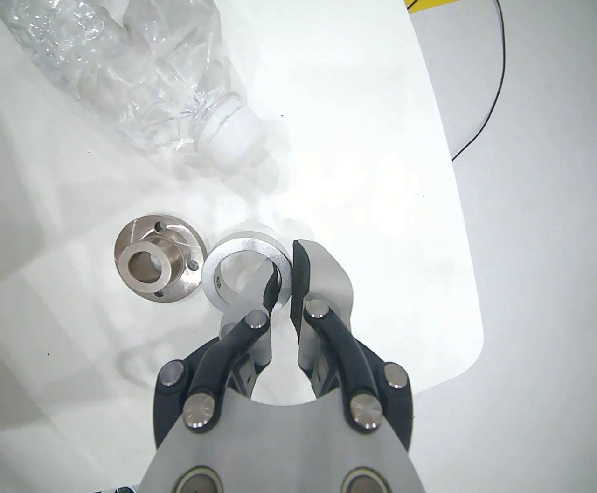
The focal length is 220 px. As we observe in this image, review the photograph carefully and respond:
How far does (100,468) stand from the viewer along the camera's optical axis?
0.642 feet

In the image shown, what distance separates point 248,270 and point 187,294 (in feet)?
0.142

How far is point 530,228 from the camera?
0.818 m

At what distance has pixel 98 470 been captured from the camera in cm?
19.7

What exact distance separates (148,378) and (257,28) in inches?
9.85

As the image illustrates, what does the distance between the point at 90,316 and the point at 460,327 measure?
0.284 m

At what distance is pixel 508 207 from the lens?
2.603 ft

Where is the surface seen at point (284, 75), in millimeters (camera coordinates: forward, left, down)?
(131, 5, -99)

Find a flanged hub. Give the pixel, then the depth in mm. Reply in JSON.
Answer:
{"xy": [185, 251], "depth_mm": 146}

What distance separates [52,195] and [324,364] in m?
0.190

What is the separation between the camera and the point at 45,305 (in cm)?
15.5

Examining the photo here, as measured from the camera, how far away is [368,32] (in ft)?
0.419

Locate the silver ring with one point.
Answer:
(244, 245)

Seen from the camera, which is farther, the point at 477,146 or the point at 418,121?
the point at 477,146

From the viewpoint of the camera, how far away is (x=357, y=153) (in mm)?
144

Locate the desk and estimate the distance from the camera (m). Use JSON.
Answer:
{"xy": [373, 164], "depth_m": 0.146}

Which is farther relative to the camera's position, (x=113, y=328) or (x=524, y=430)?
(x=524, y=430)

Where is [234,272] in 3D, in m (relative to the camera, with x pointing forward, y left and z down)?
(0.156, 0.040, 0.019)

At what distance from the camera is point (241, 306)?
0.094m

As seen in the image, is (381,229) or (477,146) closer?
(381,229)
